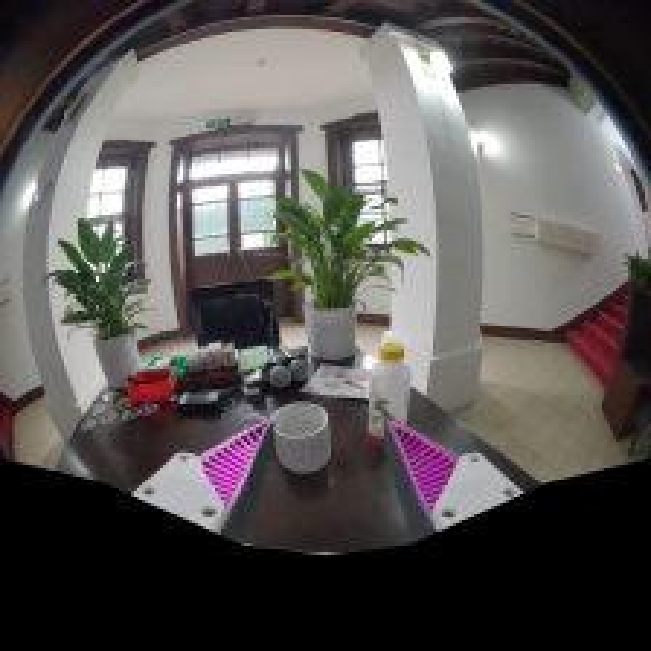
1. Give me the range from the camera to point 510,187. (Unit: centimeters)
214.1 cm
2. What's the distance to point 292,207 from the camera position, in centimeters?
68.9 cm
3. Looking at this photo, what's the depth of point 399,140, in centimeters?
116.3 cm
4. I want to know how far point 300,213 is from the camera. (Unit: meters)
0.700 m
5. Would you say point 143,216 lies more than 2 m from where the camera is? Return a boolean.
true
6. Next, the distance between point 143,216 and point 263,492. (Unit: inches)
148.5 in
